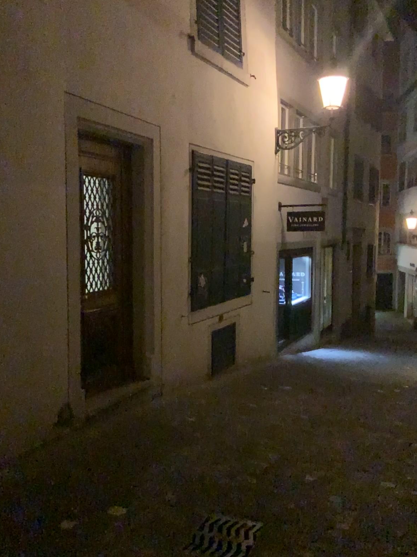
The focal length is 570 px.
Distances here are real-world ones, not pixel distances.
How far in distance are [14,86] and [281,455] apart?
3.45 meters

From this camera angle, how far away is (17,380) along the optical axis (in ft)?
14.0

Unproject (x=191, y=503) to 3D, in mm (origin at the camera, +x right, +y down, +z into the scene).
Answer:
(-115, 1470, 3699)

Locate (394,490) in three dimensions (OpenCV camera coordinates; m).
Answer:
(1.26, 1.44, 3.85)

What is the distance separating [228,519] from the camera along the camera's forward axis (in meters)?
3.49

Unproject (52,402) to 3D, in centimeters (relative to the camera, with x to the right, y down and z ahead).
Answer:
(-131, 103, 474)

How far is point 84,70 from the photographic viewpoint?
16.0ft

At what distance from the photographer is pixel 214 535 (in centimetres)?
330

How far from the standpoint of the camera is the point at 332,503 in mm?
3658

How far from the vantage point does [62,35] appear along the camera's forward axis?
458cm

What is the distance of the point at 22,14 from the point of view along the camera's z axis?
412cm

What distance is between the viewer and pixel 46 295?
4.57 meters

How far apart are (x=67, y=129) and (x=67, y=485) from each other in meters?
2.79

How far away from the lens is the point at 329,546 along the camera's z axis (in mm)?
3123

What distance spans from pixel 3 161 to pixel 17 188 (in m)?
0.23

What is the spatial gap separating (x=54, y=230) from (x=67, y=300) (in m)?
0.62
